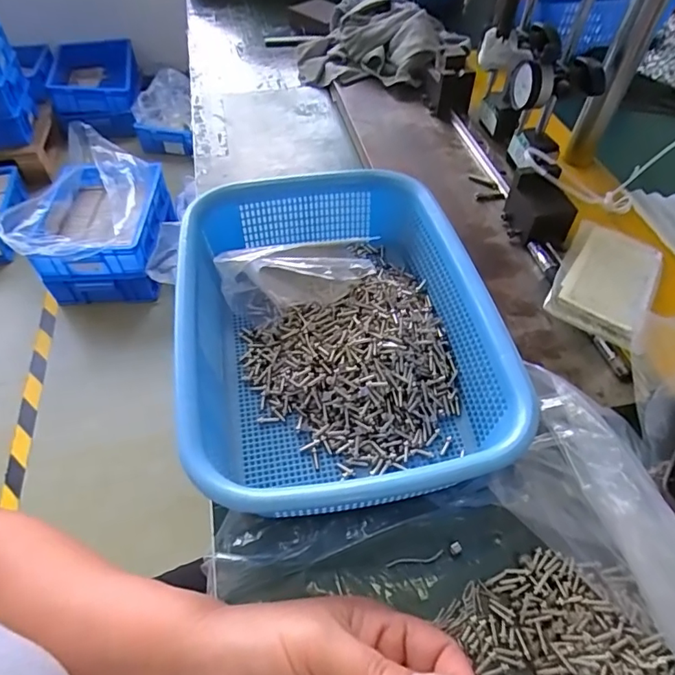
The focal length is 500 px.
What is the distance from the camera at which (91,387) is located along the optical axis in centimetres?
136.4

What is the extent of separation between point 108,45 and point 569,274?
2.487 meters

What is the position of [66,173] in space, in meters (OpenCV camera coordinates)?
(-0.824, -0.497, 1.510)

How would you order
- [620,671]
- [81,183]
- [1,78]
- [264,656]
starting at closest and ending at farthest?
[264,656] < [620,671] < [81,183] < [1,78]

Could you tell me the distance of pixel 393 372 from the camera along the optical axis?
0.355m

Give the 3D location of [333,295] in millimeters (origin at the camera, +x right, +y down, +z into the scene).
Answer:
(-3, -34, 398)

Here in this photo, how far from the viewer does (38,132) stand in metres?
2.203

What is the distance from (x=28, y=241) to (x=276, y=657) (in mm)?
1438

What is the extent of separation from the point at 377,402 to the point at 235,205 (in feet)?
0.724

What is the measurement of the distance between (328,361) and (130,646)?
205 millimetres

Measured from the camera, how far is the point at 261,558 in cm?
29.7

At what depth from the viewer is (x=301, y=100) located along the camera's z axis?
0.684 metres

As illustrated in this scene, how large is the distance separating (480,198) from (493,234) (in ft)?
0.169

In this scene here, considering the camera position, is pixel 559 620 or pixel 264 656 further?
pixel 559 620

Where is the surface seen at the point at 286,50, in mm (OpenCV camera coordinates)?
(-79, -449, 776)

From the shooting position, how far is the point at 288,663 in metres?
0.216

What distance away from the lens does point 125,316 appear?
5.087ft

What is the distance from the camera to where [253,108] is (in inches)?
26.68

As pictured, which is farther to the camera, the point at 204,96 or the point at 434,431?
the point at 204,96

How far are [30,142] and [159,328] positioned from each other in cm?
123.3

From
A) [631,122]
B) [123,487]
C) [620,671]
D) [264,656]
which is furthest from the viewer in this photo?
[123,487]

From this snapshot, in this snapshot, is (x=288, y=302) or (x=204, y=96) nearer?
(x=288, y=302)

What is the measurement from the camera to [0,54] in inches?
84.44
